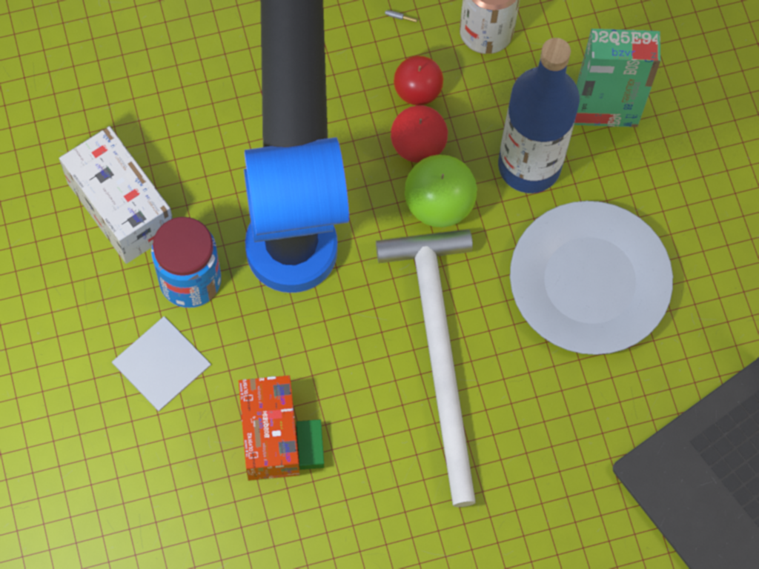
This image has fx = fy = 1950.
the box at (115, 193) ↔ the block at (310, 444) distance: 36 cm.
the tile at (161, 364) distance from lens: 223 cm.
camera depth of the box at (115, 193): 222 cm.
range to the block at (310, 444): 218 cm.
the spot at (616, 328) observed depth: 225 cm.
the spot at (648, 95) camera distance: 236 cm.
viewer distance to the spot at (589, 488): 219 cm.
